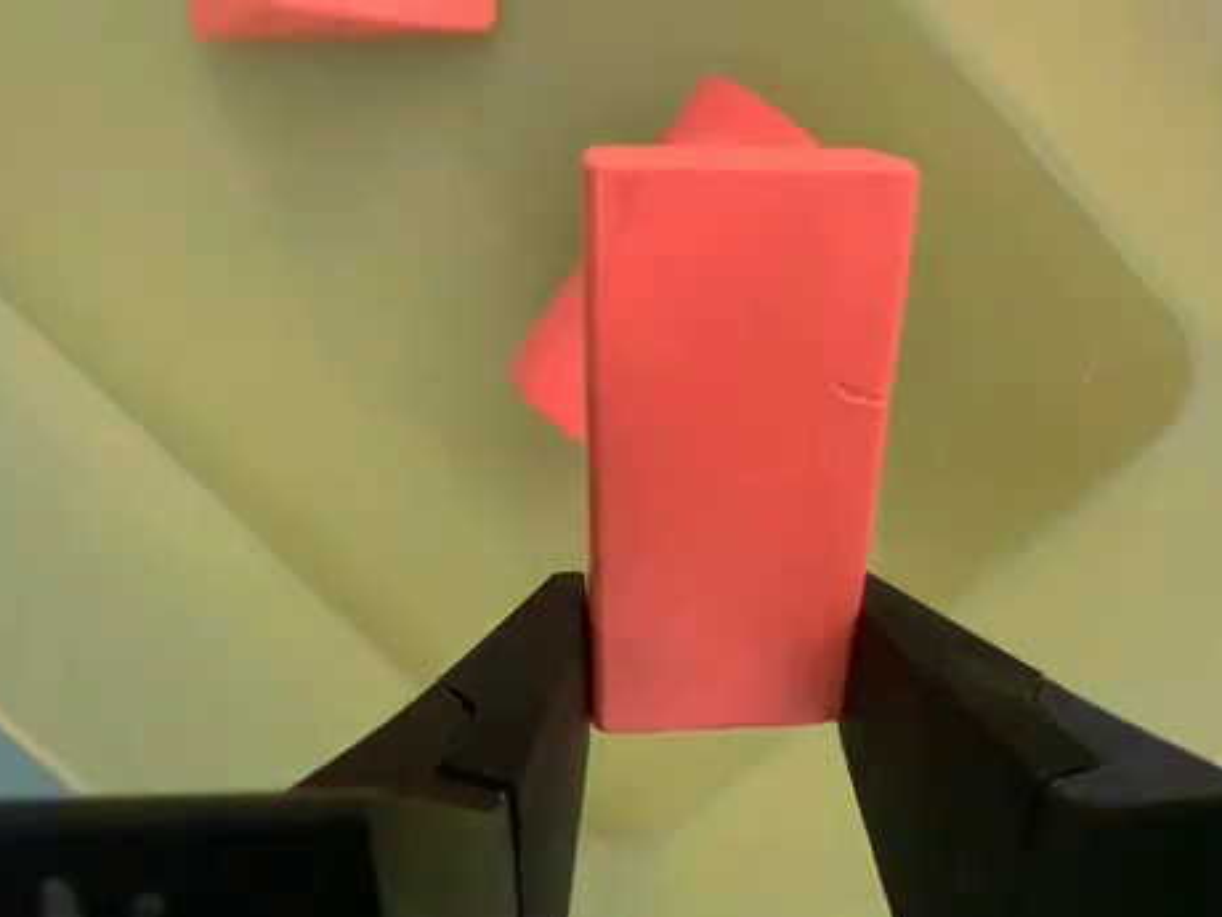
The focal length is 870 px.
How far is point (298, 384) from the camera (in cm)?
18.4
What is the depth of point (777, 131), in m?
0.14
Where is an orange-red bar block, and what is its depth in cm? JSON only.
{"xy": [747, 429], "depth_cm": 8.5}
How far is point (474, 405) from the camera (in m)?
0.18
